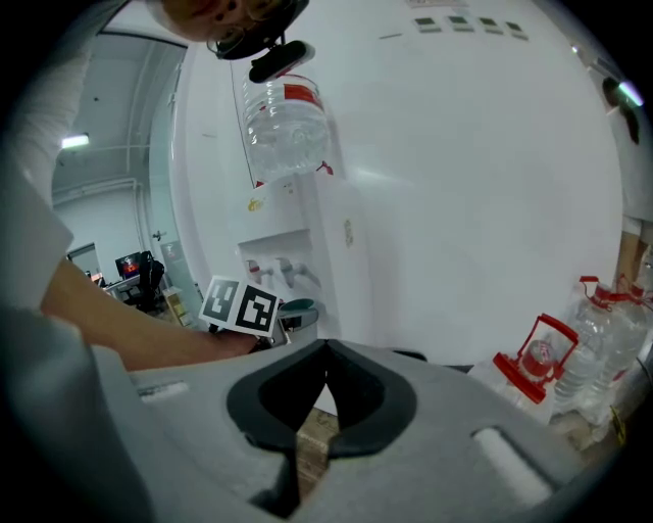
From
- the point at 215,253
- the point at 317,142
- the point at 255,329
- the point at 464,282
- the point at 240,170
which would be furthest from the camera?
the point at 215,253

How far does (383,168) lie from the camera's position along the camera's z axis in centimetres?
41.9

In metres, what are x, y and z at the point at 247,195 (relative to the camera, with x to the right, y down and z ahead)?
(-0.183, -0.152, 0.315)

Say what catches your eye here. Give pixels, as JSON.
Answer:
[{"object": "clear water bottle", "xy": [287, 123]}]

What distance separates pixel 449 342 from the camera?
465 mm

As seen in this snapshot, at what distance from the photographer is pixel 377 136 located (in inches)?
15.45

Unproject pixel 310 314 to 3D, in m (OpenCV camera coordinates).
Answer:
(-0.030, 0.097, 0.275)

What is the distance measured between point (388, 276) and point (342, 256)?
266 millimetres

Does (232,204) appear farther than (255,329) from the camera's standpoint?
Yes

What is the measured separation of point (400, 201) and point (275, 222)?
37.0 centimetres

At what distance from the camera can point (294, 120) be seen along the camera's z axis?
0.288 metres

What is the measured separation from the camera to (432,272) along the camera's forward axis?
1.455ft

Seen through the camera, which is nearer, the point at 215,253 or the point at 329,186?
the point at 329,186

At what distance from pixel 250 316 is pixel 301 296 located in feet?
0.654

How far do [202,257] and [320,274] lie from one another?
0.750m

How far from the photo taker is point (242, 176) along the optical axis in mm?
669

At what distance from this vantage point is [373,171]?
0.434 metres

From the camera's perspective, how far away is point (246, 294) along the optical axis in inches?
7.08
